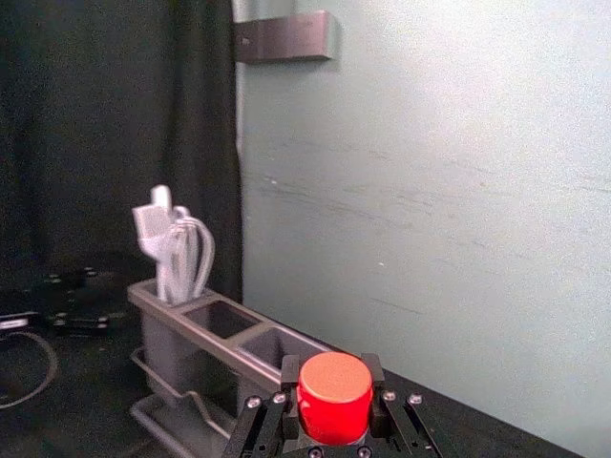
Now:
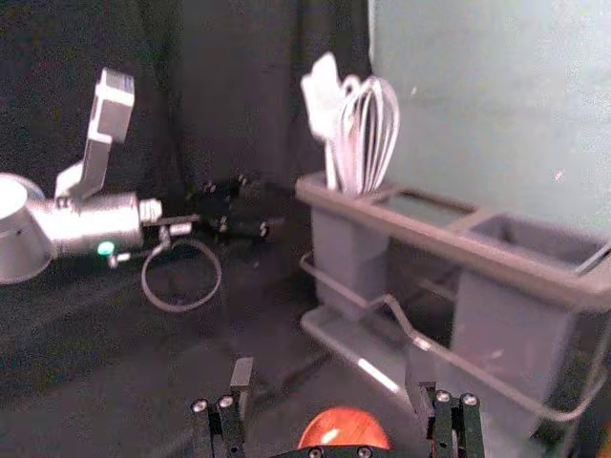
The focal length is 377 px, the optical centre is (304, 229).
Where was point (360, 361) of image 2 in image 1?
[179, 446]
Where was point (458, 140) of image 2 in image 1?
[308, 228]
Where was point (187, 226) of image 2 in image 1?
[21, 322]
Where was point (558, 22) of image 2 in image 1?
[373, 150]
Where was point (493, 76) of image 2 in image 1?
[332, 181]
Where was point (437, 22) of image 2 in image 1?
[291, 132]
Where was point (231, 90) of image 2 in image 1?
[99, 167]
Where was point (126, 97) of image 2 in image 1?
out of view
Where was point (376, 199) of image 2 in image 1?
[189, 309]
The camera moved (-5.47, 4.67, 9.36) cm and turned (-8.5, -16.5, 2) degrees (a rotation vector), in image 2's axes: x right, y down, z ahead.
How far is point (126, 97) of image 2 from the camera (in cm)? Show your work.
Same point in image 1: out of view, so can't triangulate
Depth by eye ≈ 29.5 cm
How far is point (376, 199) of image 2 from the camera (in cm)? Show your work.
Same point in image 1: (189, 309)
Lens distortion: small
Corrected for the turn = (189, 309) rotated by (8.5, 16.5, -2) degrees = (304, 251)
Parallax in x = 304 - 376 = -72 px
Pixels from centre = 304 - 304 = 0 px
Depth = (focal length · move right - pixels from centre · move ahead) / parallax = (377 · (-5.47) - 0 · 9.36) / (-72) = (-2062.19 - 0) / (-72) = -2062.19 / (-72) = 28.6 cm
